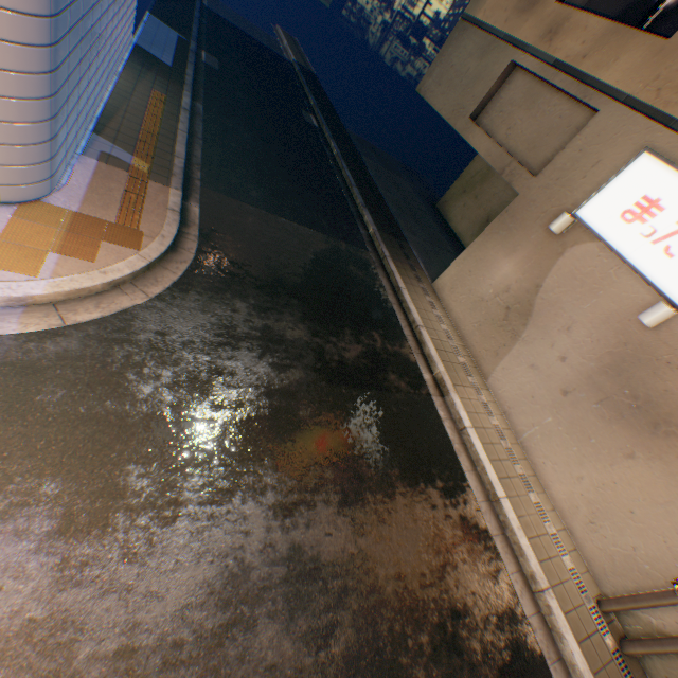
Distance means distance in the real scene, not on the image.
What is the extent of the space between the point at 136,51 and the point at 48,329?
33.9 ft

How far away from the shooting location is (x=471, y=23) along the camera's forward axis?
11.2 meters

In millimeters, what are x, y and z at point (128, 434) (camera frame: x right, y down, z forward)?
(-2371, 1081, 3822)

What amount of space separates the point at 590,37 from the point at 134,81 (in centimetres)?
1108

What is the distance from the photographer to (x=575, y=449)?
22.0 ft

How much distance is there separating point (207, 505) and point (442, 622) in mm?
3391

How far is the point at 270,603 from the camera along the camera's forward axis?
11.6ft

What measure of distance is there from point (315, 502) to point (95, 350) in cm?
339

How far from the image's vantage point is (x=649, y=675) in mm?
5367

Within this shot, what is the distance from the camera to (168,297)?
17.4 feet

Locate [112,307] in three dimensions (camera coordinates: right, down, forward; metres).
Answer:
(-3.11, -0.43, 4.67)

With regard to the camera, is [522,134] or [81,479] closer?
[81,479]

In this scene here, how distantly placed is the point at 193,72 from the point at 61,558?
13.7m

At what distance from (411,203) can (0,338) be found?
48.8 ft

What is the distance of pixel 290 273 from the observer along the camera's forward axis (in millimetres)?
7406

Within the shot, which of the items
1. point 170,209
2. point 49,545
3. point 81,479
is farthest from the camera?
point 170,209

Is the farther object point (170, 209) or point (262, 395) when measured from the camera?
point (170, 209)

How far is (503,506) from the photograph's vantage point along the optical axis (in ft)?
19.9

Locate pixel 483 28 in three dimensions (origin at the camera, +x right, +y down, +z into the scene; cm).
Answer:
(456, -980, 1069)

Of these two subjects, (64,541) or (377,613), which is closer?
(64,541)

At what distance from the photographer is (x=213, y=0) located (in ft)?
69.4

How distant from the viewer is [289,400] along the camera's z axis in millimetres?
5285

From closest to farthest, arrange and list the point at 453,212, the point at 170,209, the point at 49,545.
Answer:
1. the point at 49,545
2. the point at 170,209
3. the point at 453,212
